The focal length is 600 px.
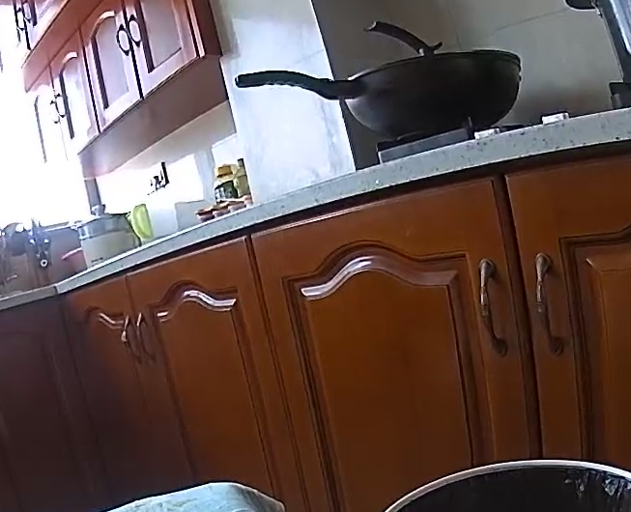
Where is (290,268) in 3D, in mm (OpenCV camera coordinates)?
(-38, 18, 910)

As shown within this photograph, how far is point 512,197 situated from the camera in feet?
2.116

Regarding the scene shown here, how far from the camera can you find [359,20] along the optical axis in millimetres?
1270

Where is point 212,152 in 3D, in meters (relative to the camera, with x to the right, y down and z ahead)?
(-0.324, -0.347, 1.907)

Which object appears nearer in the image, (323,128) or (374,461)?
(374,461)

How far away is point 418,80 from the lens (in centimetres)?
89.7

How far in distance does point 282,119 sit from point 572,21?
25.80 inches

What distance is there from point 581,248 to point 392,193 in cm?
24.9

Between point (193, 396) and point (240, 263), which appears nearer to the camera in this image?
point (240, 263)

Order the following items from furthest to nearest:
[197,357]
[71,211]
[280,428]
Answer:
[71,211] → [197,357] → [280,428]

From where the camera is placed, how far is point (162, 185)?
2.128 metres

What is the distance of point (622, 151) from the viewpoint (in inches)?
21.36

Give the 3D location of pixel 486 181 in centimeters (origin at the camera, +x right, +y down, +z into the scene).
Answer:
(19.2, -9.2, 66.0)

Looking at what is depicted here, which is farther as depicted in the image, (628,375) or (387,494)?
(387,494)

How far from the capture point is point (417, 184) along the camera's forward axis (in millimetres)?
723

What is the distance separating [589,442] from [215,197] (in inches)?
58.46

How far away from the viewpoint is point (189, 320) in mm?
1130

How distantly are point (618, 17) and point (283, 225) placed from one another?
0.598 metres

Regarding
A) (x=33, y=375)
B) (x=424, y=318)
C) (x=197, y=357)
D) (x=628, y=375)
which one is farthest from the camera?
(x=33, y=375)

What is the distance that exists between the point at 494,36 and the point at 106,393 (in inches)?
50.65

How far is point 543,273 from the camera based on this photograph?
62.4 centimetres

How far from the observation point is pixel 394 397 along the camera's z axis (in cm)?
80.1

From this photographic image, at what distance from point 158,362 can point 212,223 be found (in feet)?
1.362
